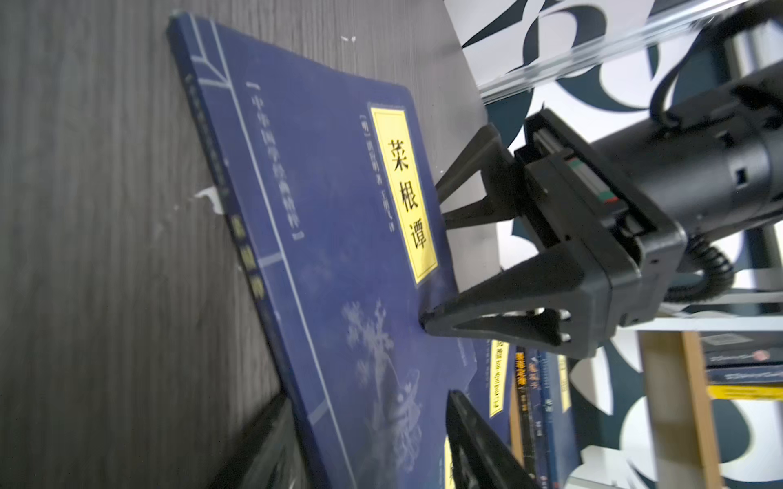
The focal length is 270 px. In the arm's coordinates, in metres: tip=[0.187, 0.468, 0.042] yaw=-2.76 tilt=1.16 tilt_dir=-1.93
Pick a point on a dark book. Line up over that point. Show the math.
Dark book: at (531, 359)
Spot straight below the gripper: (346, 400)
Offset right in the image ≈ 0.330 m
Offset up in the image ≈ -0.013 m (measured parallel to the ground, though from here the point appears above the landing spot)
Image right, in the arm's axes = (cos(yaw), sin(yaw)) = (cos(-2.76), sin(-2.76)) = (-0.928, -0.372)
Image up, in the arm's axes = (-sin(yaw), cos(yaw)) = (0.372, -0.928)
Move = offset right × image right + offset up × image up = 0.330 × (-0.928, -0.372) + (-0.013) × (0.372, -0.928) = (-0.311, -0.111) m
Target = tip + move = (0.187, 0.468) + (-0.311, -0.111) = (-0.124, 0.357) m
Distance to move = √((-0.311)² + (-0.111)²) = 0.330 m
Lined up already (within 0.02 m)? 0.330 ≥ 0.02, so no
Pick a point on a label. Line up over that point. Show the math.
Label: at (390, 121)
Spot straight below the gripper: (346, 400)
Offset right in the image ≈ 0.030 m
Offset up in the image ≈ 0.130 m
Image right, in the arm's axes = (cos(yaw), sin(yaw)) = (cos(-2.76), sin(-2.76)) = (-0.928, -0.372)
Image up, in the arm's axes = (-sin(yaw), cos(yaw)) = (0.372, -0.928)
Move = offset right × image right + offset up × image up = 0.030 × (-0.928, -0.372) + 0.130 × (0.372, -0.928) = (0.021, -0.132) m
Target = tip + move = (0.187, 0.468) + (0.021, -0.132) = (0.208, 0.336) m
Distance to move = √(0.021² + (-0.132)²) = 0.134 m
Lined up already (within 0.02 m)? 0.134 ≥ 0.02, so no
